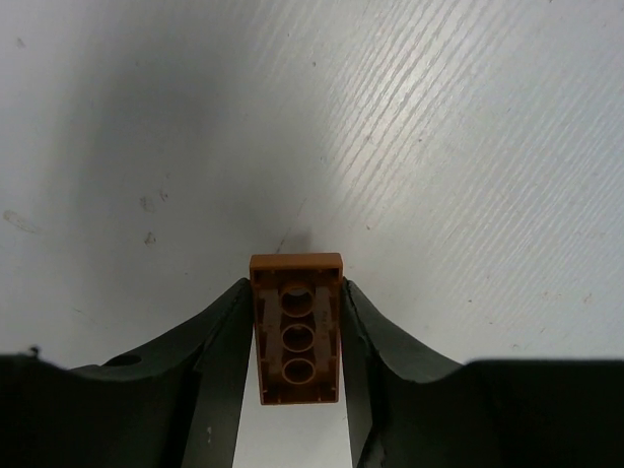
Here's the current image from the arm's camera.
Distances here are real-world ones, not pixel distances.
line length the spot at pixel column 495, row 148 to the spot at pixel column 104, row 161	0.156 m
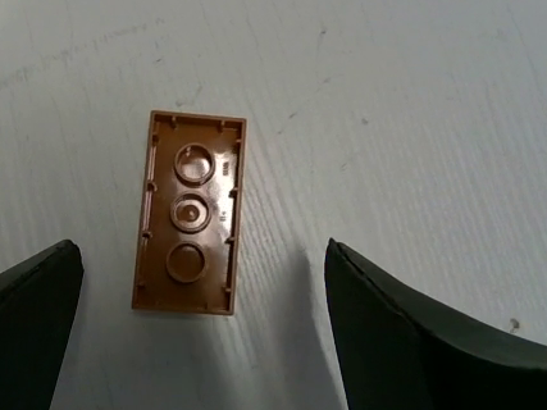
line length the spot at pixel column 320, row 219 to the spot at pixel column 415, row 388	0.099 m
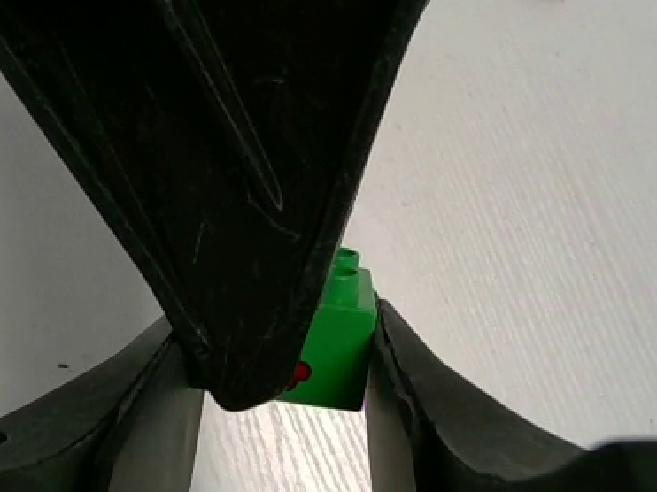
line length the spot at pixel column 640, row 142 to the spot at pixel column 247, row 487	0.272 m
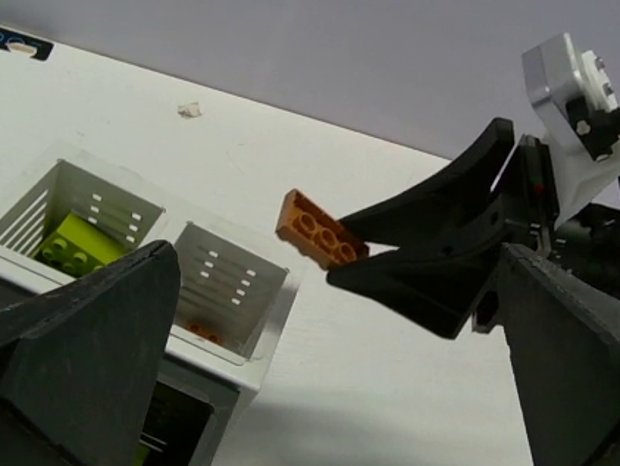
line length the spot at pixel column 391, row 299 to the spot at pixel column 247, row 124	0.402 m
